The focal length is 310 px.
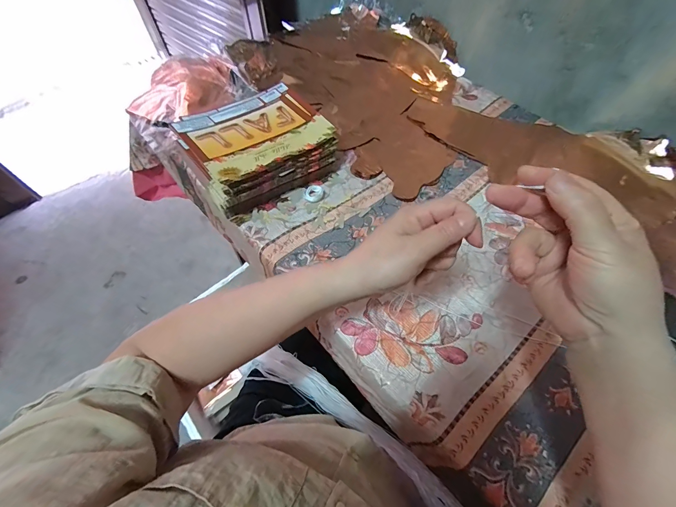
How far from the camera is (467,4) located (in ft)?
1.960

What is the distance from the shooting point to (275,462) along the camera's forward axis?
0.257 m

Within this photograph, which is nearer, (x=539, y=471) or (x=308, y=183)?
(x=539, y=471)

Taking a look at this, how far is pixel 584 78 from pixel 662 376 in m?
0.565

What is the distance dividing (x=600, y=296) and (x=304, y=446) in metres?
0.295

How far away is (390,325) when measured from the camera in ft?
1.265

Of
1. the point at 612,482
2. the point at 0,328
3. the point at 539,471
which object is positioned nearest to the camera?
the point at 612,482

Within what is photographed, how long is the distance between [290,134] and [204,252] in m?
1.059

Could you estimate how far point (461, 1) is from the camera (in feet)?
1.979

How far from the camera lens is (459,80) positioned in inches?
26.73

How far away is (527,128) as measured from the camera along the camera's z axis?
591 mm

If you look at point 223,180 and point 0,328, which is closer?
point 223,180

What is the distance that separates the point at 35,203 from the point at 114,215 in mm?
393

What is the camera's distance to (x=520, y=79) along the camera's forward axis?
0.599 m

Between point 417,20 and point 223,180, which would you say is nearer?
point 223,180

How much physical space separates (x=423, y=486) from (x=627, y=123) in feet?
2.158

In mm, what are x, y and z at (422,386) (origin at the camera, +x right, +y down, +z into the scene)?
(94, 147, 346)

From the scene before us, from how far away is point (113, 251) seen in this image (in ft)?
4.123

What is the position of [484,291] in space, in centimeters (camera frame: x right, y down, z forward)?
(19.8, 5.1, 42.1)

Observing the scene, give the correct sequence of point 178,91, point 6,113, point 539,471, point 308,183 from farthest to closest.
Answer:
point 6,113, point 178,91, point 308,183, point 539,471

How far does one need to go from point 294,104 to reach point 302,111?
0.94 inches

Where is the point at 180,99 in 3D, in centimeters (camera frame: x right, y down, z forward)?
(-28.9, -28.3, 57.2)

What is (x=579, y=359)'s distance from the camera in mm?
204
